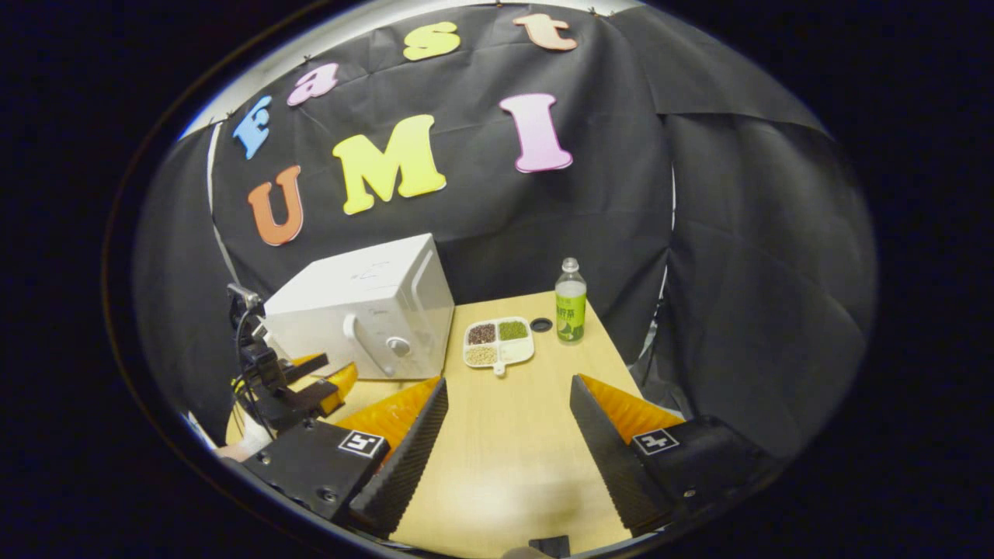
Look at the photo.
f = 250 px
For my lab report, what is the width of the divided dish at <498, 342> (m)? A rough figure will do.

~0.16 meters.

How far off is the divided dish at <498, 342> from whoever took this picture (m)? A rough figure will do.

~0.56 meters.

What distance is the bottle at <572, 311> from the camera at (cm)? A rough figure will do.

~47 centimeters.

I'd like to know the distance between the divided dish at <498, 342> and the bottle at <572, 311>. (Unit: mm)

~195 millimeters.

